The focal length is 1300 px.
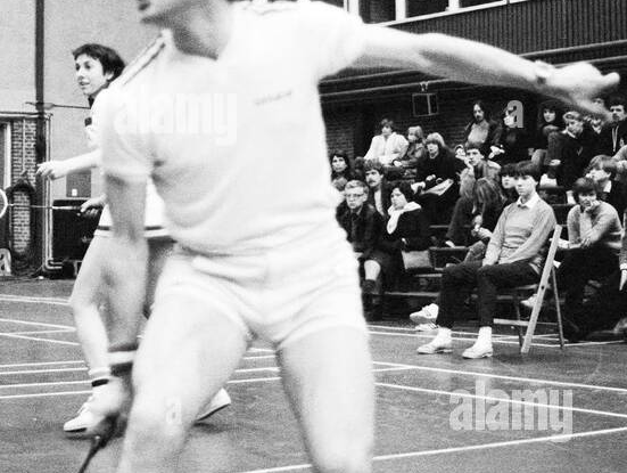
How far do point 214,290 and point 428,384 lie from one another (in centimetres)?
614

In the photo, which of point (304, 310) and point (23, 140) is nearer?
point (304, 310)

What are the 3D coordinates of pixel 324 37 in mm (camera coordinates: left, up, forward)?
(-27, 479, 3137)

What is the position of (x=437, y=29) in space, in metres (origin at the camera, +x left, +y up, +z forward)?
(-1.90, 3.19, 20.19)

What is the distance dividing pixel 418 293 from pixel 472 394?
20.3 feet

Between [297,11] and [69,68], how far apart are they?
858 inches

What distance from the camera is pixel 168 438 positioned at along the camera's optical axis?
110 inches

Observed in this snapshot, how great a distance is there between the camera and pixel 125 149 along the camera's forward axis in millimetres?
2992

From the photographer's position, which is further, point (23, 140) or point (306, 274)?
point (23, 140)

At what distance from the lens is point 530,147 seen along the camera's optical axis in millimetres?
18427

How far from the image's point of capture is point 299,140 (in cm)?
307

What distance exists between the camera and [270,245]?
304 centimetres

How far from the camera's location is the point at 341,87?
22.2 meters

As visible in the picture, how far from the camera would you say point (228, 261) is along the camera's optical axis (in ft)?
9.94

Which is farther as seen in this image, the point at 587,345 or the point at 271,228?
the point at 587,345

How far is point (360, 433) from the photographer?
300cm

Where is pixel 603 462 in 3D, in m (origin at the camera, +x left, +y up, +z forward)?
(-1.28, -1.00, 6.05)

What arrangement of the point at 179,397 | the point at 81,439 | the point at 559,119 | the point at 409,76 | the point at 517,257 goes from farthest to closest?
the point at 409,76 > the point at 559,119 > the point at 517,257 > the point at 81,439 > the point at 179,397

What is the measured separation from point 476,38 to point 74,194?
840 centimetres

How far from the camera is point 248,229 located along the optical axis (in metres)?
3.03

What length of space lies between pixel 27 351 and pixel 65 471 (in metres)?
5.32

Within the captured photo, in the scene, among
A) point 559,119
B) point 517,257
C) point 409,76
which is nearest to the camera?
point 517,257

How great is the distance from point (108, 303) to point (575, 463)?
341 cm
